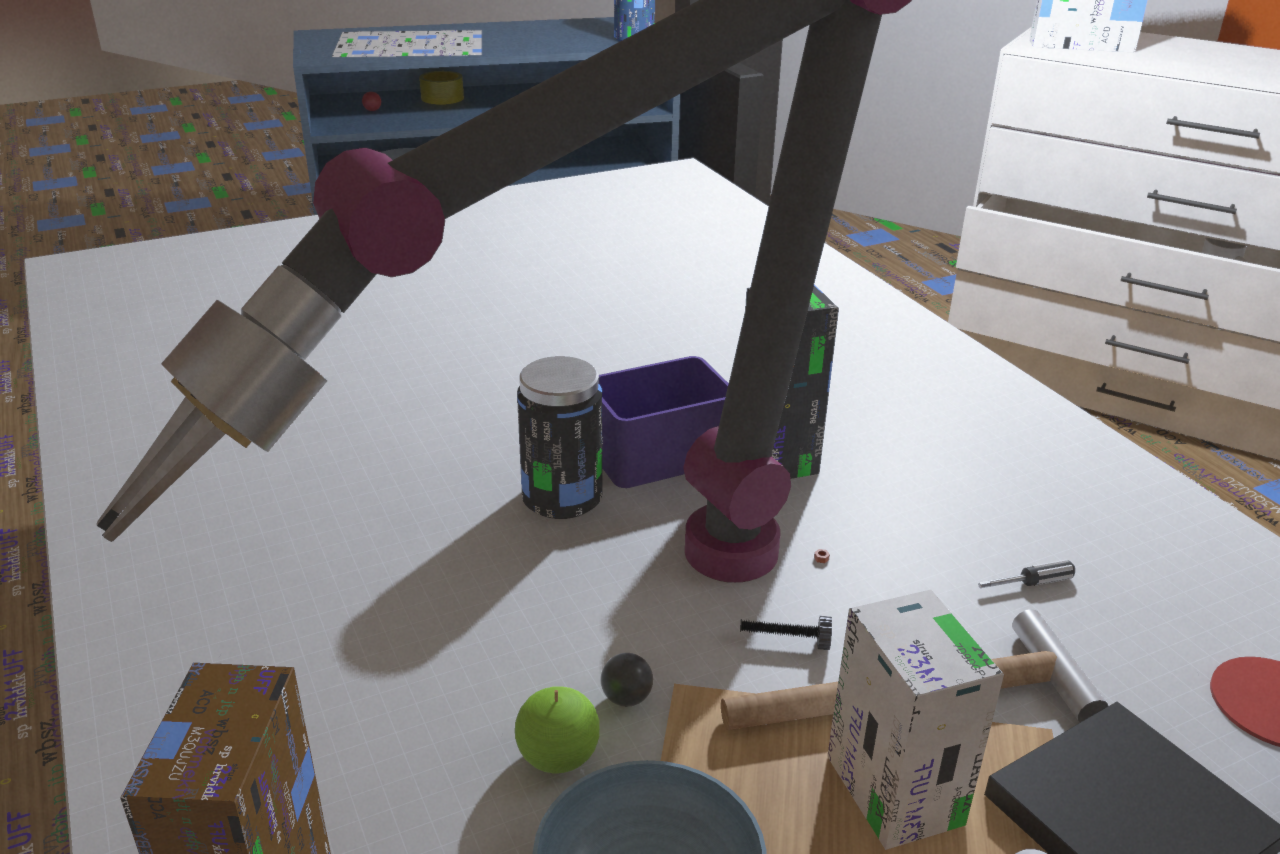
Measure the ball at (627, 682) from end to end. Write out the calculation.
Actual span ≈ 4.1 cm
Endpoints: (627, 653), (627, 706)
Span in the image = 706 - 653 = 53 px
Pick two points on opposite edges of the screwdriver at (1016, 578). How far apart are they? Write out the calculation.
Actual span ≈ 9.6 cm
Endpoints: (978, 585), (1075, 568)
Span in the image = sqrt((1075 - 978)^2 + (585 - 568)^2) = 98 px
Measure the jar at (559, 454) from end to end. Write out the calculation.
Actual span ≈ 16.0 cm
Endpoints: (559, 356), (559, 518)
Span in the image = 518 - 356 = 162 px
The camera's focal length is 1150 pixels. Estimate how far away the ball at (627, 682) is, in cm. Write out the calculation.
Distance = focal length * actual span / span in the image = 1150 * 4.1 / 53 = 89.0 cm
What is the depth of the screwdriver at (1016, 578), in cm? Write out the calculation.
Distance = focal length * actual span / span in the image = 1150 * 9.6 / 98 = 112.7 cm
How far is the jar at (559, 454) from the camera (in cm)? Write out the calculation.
Distance = focal length * actual span / span in the image = 1150 * 16.0 / 162 = 113.6 cm
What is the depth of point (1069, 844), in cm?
79.6
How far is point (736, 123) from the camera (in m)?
2.40
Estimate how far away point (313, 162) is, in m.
2.33
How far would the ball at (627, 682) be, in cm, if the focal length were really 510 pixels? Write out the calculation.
Distance = focal length * actual span / span in the image = 510 * 4.1 / 53 = 39.5 cm
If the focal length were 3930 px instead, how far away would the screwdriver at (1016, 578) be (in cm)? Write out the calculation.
Distance = focal length * actual span / span in the image = 3930 * 9.6 / 98 = 385.0 cm
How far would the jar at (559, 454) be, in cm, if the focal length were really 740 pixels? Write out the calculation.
Distance = focal length * actual span / span in the image = 740 * 16.0 / 162 = 73.1 cm
